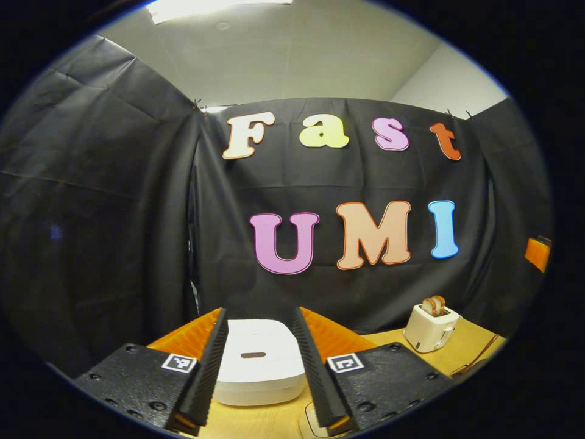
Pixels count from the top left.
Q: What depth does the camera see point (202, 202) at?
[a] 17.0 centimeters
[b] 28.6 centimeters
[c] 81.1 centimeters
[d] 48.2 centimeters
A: c
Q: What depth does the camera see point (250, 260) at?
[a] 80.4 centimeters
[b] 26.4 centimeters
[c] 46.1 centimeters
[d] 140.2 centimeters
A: a
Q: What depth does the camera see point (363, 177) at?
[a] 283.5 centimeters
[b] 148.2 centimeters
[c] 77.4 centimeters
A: c
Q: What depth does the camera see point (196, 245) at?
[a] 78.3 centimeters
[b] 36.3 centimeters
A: a
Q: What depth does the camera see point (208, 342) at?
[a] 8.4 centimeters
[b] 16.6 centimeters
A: a
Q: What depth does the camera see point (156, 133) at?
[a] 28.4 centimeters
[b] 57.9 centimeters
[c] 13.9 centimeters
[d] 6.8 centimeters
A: b
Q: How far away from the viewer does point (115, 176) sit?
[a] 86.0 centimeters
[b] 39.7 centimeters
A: b
